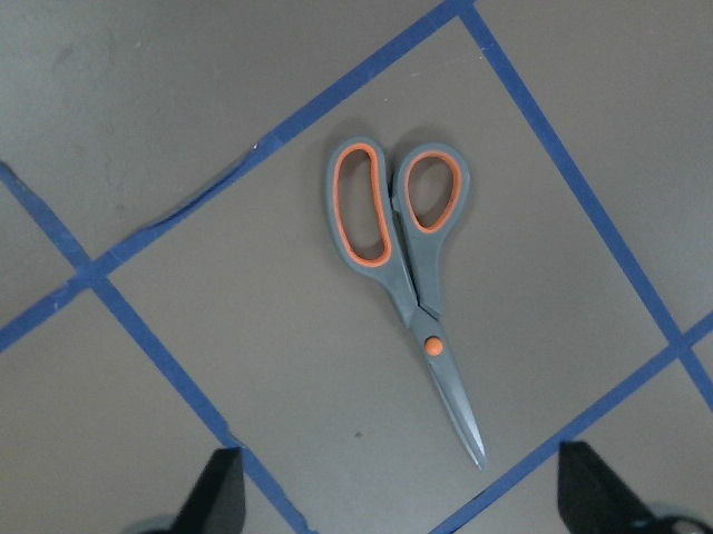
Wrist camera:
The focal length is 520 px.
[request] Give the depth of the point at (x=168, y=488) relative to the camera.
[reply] 28.3 cm
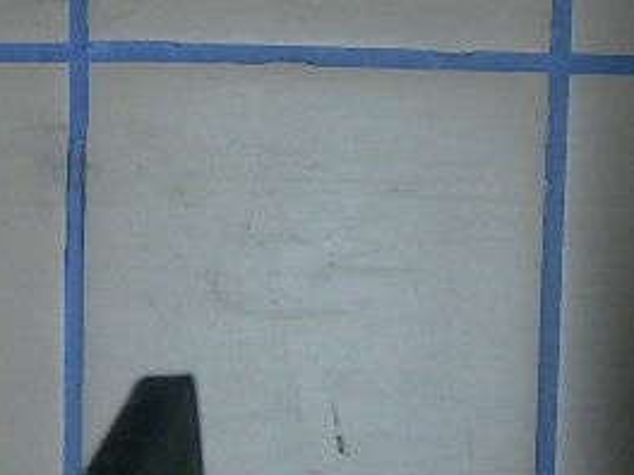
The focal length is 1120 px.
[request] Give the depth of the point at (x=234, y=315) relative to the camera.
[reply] 57.5 cm
